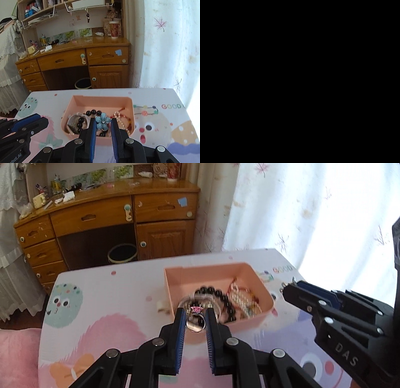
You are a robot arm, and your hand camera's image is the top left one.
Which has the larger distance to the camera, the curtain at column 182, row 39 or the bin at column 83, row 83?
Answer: bin
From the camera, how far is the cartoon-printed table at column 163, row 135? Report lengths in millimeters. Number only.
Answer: 210
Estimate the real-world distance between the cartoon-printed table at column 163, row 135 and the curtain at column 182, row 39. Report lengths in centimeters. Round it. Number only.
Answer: 33
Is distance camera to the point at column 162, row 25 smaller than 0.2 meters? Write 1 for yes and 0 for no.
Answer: 0
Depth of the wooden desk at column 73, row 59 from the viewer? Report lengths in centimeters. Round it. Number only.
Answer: 85
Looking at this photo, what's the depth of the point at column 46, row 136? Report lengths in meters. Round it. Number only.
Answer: 0.24
